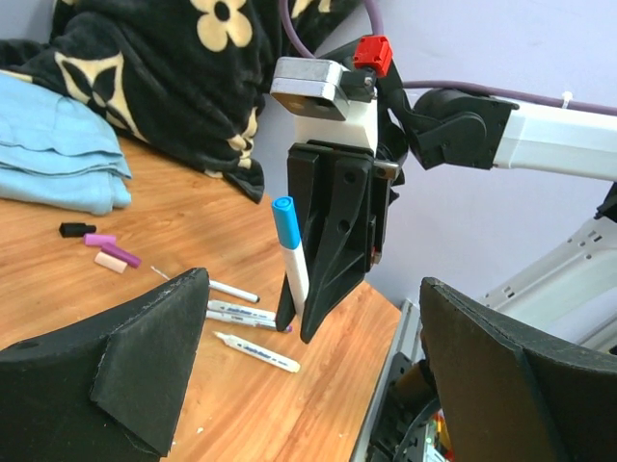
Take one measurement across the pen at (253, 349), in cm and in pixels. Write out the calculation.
True size ≈ 10.9 cm
Endpoints: (214, 333), (299, 369)
Size in pixels = √((299 - 214)² + (369 - 333)²) = 92 px
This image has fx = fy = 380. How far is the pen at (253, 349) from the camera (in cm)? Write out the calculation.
Depth = focal length × true size / size in pixels = 380 × 10.9 / 92 = 45.0 cm
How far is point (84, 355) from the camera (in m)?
0.070
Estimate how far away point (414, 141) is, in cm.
31.6
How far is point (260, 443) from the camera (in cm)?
34.9
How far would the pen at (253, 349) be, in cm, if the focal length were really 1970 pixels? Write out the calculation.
Depth = focal length × true size / size in pixels = 1970 × 10.9 / 92 = 233.4 cm
